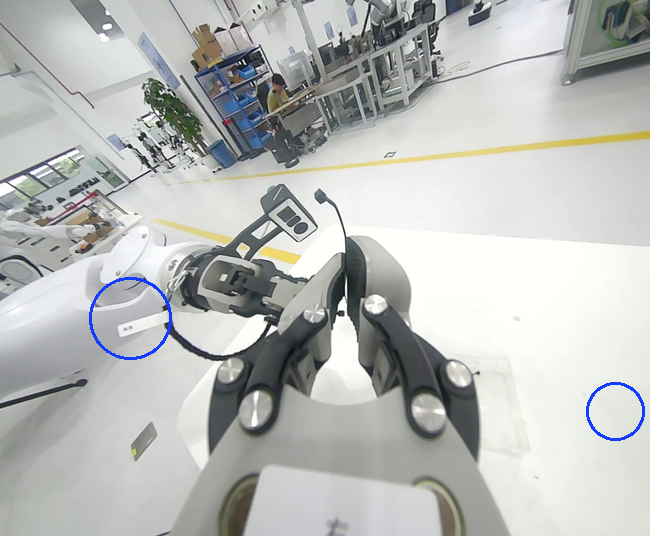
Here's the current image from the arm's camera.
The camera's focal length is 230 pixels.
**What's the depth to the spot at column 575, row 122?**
1.71 m

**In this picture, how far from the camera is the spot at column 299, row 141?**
3.77 m

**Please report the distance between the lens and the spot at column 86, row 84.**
4.57 m

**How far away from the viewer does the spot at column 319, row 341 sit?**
0.08 m

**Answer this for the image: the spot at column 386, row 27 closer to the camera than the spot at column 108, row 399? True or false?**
False

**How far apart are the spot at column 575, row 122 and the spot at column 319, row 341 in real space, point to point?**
2.60 m

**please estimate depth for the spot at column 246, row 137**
4.63 m

